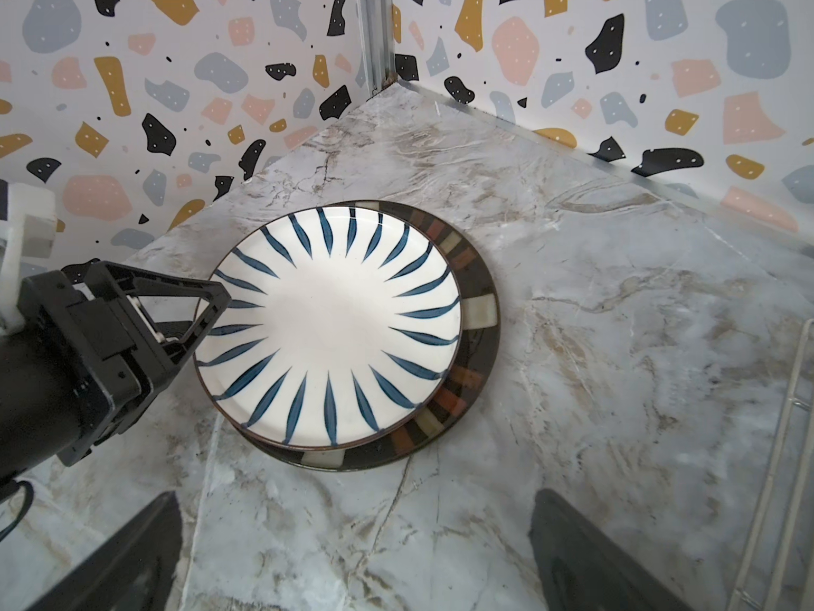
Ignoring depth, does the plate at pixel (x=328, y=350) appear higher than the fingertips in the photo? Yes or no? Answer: Yes
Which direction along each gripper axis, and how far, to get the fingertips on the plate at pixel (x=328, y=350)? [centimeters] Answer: Left by 2.3cm, down by 5.3cm, forward by 15.5cm
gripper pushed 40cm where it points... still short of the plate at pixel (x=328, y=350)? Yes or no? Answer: No
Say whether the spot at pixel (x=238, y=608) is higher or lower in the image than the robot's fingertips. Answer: Lower
